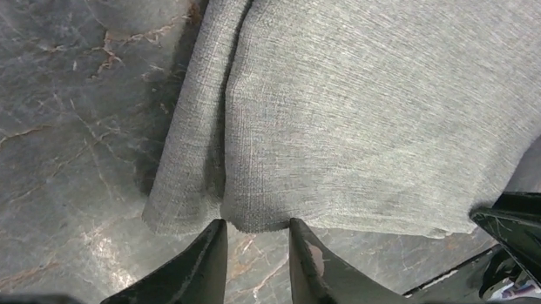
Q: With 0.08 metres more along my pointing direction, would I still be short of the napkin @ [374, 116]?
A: Nope.
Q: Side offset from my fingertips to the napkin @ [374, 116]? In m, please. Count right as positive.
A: +0.058
